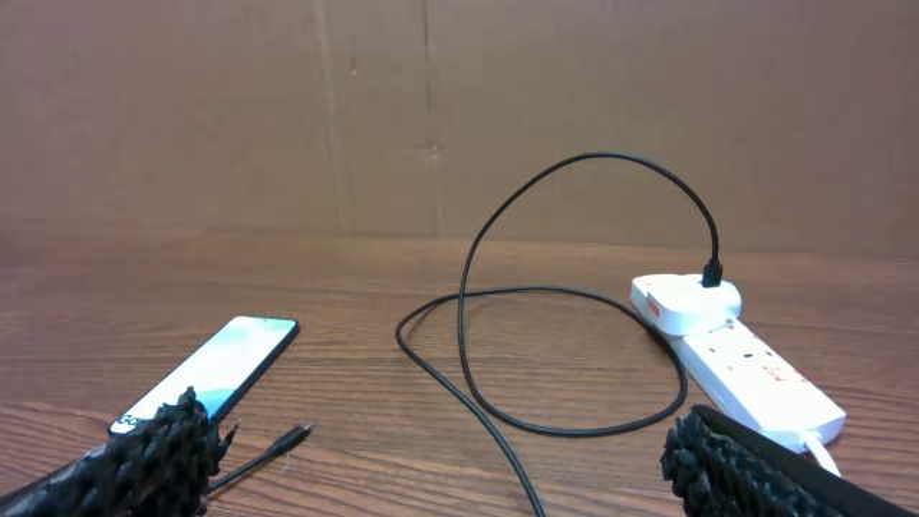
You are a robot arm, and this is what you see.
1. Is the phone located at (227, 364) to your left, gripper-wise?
yes
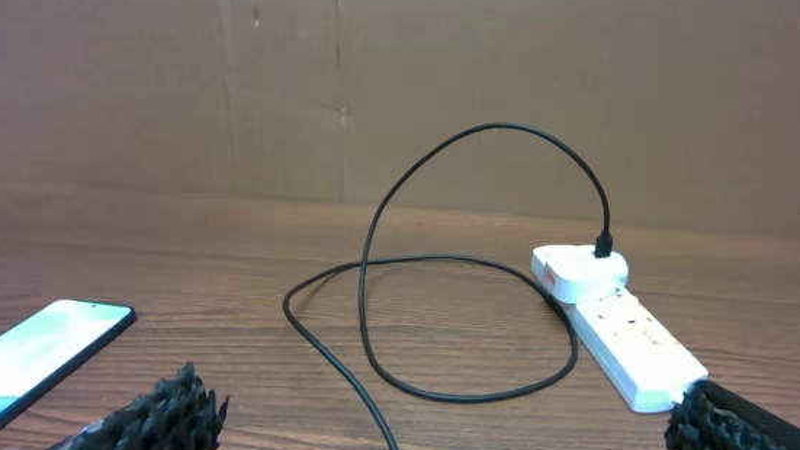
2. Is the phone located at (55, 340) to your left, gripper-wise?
yes
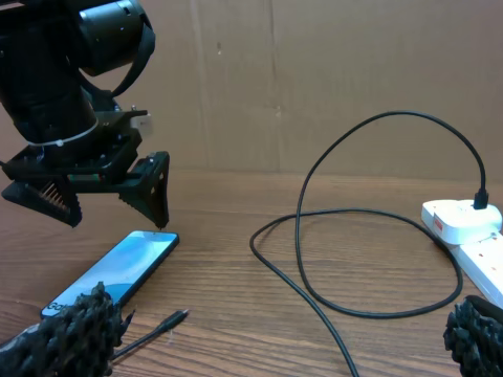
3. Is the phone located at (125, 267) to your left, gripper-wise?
yes
